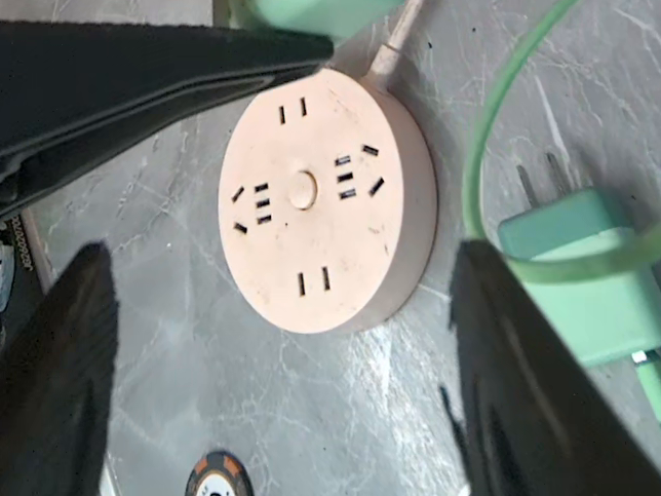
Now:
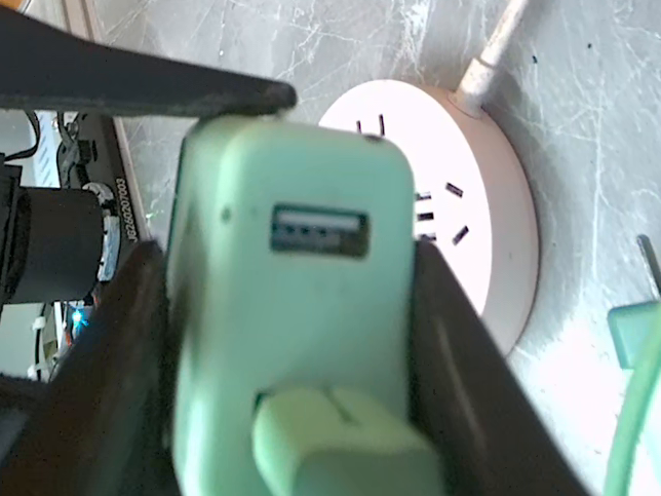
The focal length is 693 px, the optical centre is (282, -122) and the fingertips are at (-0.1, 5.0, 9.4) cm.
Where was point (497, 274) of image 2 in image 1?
[407, 216]
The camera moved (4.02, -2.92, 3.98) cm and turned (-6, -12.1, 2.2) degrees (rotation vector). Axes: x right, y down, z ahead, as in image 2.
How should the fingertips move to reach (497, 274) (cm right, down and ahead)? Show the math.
In image 1: (407, 216)
Lens distortion: small
Without the rotation = (407, 216) rotated by (6, 12.1, -2.2) degrees = (569, 140)
Parallax in y = 140 - 274 = -134 px
Pixels from centre = 140 - (-122) = 262 px
Depth = (focal length * move down - pixels from centre * move ahead) / parallax = (693 * (-2.92) - 262 * 3.98) / (-134) = (-2023.56 - 1042.76) / (-134) = -3066.32 / (-134) = 22.9 cm
Right of the camera ≈ 7.1 cm
Down from the camera ≈ 12.3 cm
Offset = (right, down, depth) - fingertips = (7.1, 12.3, 22.9) - (-0.1, 5.0, 9.4) = (7.2, 7.3, 13.5) cm
Between the fingers? no
